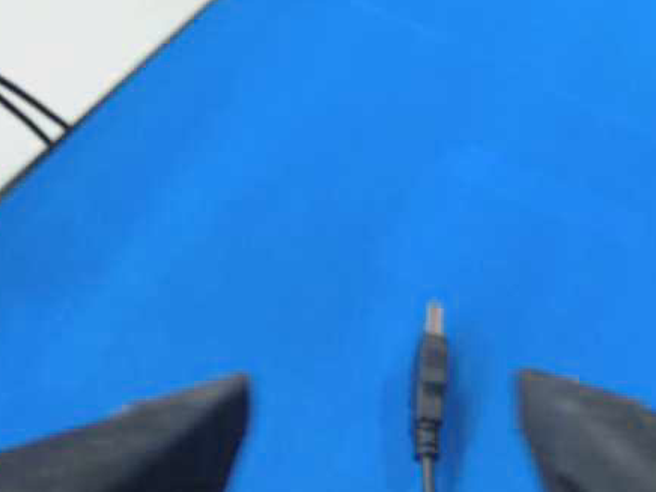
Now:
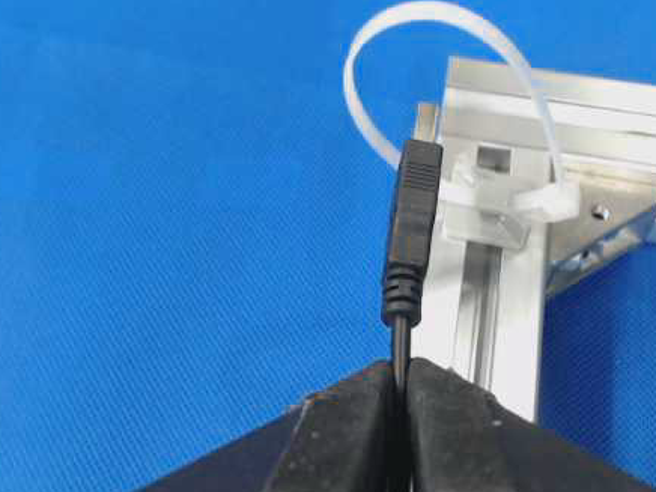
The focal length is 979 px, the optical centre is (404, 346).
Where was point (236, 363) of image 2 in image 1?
out of view
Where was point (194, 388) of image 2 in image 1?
out of view
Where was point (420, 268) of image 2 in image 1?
moved
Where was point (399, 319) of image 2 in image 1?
moved
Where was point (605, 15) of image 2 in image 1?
out of view
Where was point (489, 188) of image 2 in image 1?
out of view
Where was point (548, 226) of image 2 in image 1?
out of view
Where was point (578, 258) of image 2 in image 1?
out of view
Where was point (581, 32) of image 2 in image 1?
out of view
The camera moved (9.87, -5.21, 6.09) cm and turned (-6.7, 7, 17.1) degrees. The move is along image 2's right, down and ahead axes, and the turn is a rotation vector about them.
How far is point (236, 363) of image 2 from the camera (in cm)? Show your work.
In image 1: out of view, so can't triangulate
Depth by eye ≈ 22.9 cm
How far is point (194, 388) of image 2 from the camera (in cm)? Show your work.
In image 1: out of view, so can't triangulate
Depth by eye ≈ 22.5 cm
